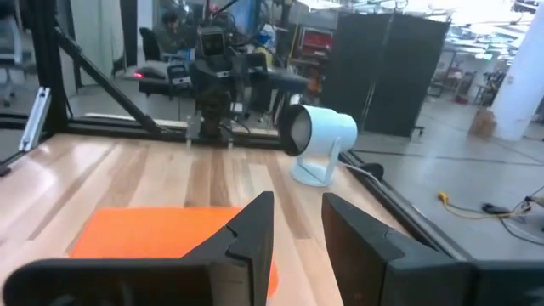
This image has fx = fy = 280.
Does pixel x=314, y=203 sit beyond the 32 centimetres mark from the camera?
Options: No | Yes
Yes
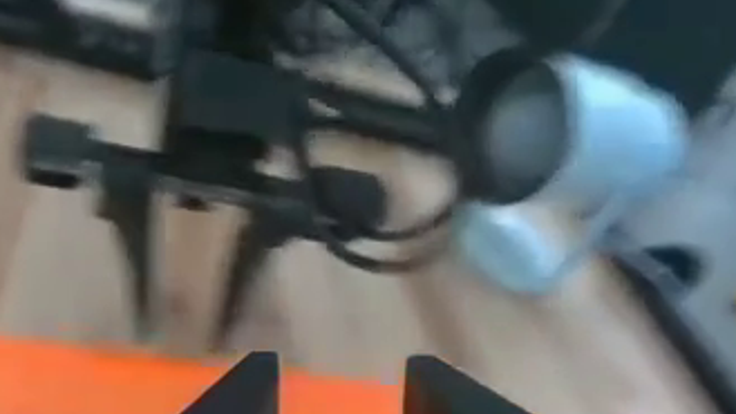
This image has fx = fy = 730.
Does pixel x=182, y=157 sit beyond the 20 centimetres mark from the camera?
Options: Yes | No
Yes
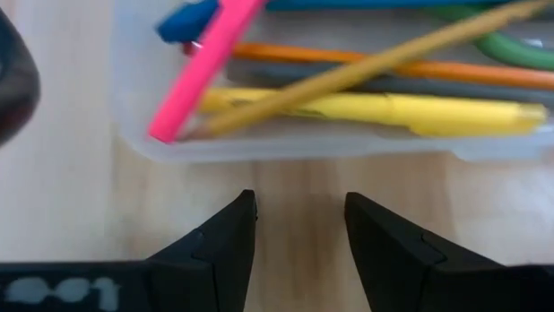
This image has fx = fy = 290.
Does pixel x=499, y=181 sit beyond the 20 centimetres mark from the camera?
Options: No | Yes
No
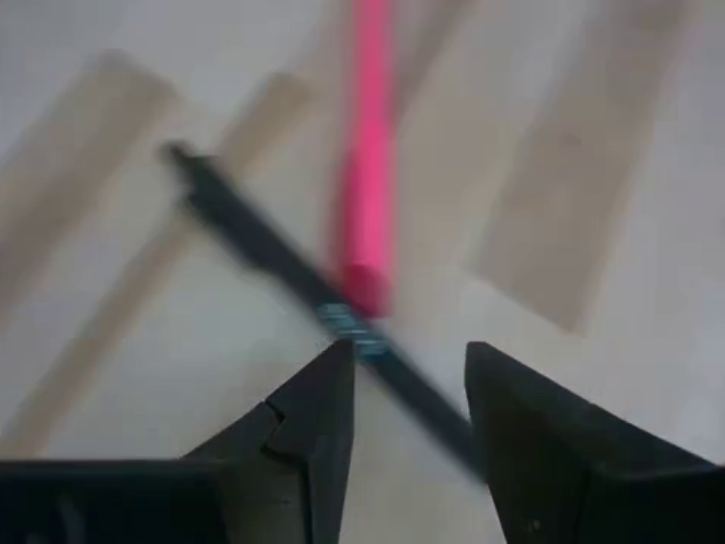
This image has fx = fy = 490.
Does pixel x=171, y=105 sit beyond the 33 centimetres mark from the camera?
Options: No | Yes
No
